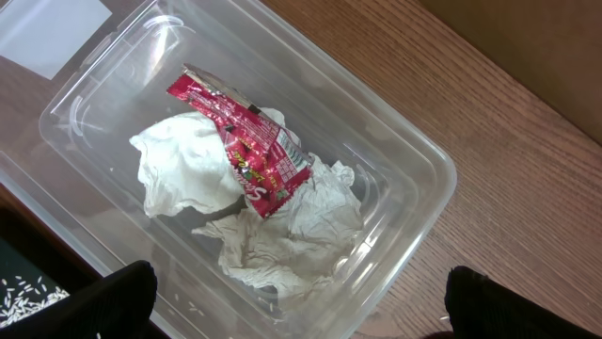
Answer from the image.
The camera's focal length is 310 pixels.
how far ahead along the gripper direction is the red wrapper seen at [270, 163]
15.4 cm.
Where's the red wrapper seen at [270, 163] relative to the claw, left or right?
Left.
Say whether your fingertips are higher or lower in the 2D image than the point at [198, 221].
Lower.
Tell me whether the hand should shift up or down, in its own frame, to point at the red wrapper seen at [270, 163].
Down.
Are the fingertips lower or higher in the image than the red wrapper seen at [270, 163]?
Lower.
